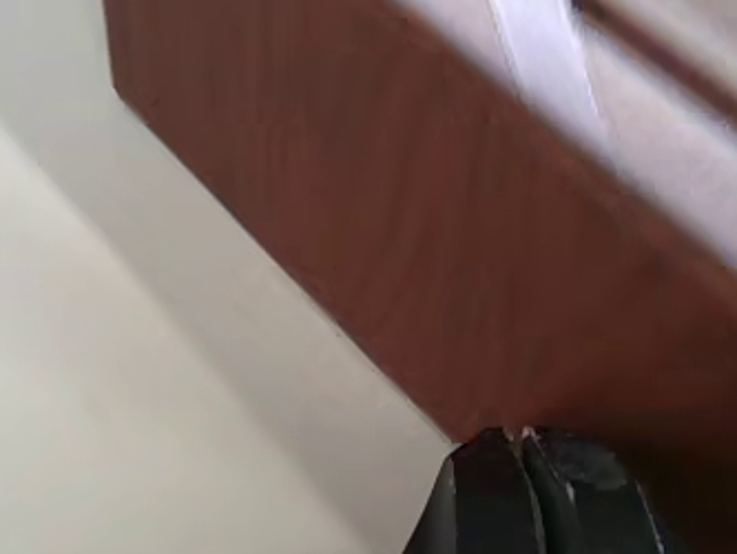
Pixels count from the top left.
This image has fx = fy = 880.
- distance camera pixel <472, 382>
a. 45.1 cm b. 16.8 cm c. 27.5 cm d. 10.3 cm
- d.
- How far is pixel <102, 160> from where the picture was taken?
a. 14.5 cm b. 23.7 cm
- a.
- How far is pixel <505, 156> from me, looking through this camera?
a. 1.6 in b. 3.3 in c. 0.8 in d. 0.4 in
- b.
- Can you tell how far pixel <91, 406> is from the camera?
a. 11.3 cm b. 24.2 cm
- a.
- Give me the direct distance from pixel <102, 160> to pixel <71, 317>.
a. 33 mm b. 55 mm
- a.
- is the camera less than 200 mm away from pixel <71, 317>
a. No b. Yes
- b.
